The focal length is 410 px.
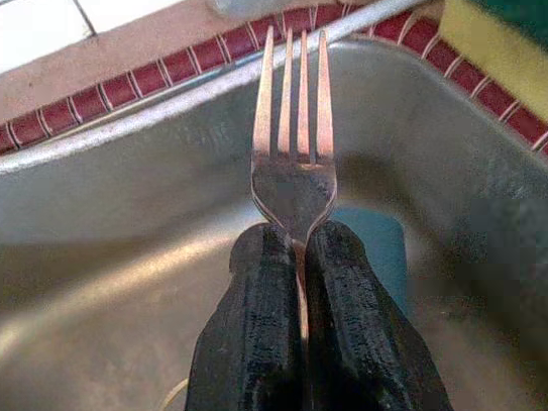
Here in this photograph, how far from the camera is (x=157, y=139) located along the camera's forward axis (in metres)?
0.241

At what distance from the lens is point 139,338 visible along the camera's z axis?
311 mm

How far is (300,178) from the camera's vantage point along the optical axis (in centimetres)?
11.2

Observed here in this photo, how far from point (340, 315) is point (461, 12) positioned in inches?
6.67

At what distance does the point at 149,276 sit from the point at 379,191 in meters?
0.190

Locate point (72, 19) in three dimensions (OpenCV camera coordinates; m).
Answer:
(-0.132, -0.121, 0.263)

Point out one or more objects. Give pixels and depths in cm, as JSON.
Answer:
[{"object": "fork", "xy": [294, 183], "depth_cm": 11.1}]

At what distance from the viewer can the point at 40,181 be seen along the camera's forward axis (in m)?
0.233

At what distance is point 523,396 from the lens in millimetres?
229

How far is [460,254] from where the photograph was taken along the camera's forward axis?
0.246m

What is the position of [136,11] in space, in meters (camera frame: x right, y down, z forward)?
(-0.092, -0.129, 0.271)

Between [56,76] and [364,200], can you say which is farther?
[364,200]

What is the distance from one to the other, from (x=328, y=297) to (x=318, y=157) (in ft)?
0.175

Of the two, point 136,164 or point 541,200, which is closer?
point 541,200

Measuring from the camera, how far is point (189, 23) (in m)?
0.254

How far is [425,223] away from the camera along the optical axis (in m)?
0.269

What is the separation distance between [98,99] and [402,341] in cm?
22.3
